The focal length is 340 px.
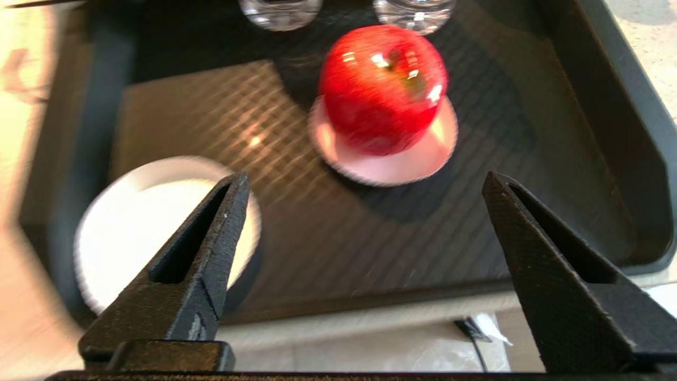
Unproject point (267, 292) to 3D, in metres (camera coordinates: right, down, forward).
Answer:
(-0.045, 0.062, 0.211)

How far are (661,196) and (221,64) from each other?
12.99 inches

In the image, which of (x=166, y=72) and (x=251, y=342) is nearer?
(x=251, y=342)

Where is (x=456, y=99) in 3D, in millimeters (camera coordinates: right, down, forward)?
(93, -74, 271)

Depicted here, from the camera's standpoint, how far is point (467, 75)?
281 millimetres

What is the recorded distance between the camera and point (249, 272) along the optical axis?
0.216 metres

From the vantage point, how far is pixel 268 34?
292 millimetres

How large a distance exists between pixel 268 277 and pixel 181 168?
0.315 ft

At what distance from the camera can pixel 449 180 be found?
243mm

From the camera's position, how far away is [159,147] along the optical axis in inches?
9.80

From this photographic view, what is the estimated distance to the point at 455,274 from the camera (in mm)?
217

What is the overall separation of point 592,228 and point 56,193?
1.183 ft

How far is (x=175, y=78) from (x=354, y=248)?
0.643 ft

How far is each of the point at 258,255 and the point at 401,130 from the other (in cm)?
11.8

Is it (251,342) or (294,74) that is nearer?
(251,342)

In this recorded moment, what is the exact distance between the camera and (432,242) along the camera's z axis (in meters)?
0.225

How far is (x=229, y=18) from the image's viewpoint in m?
0.295

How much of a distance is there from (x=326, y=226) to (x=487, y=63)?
0.197 meters

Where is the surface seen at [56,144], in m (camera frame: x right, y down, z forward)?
(-0.194, -0.032, 0.232)

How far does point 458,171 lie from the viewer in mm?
246
